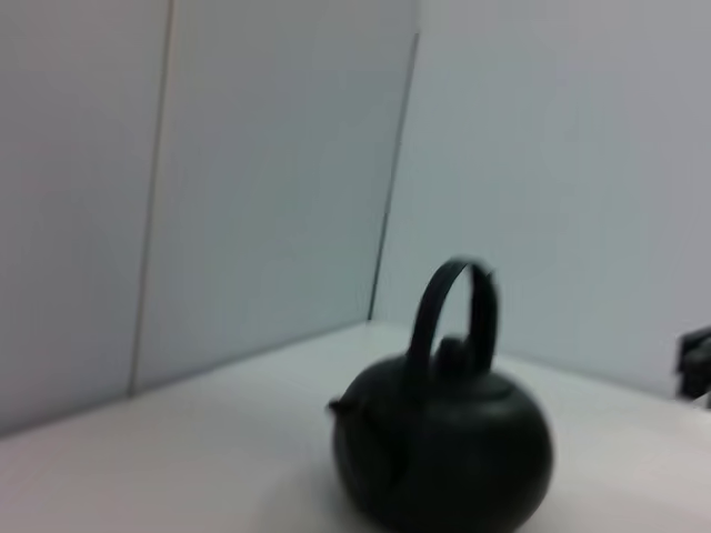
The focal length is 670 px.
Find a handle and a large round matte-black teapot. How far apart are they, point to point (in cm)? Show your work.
Handle: at (484, 304), depth: about 42.8 cm
Large round matte-black teapot: at (442, 449), depth: about 35.8 cm
Offset across the image: about 8.1 cm
Depth offset = 42.8 - 35.8 = 7.0 cm
Straight-line distance = sqrt(offset across the image^2 + depth offset^2) = sqrt(8.1^2 + 7.0^2) = 10.7 cm
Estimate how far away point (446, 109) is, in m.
0.813
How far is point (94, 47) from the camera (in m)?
0.432
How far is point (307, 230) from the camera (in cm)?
70.8
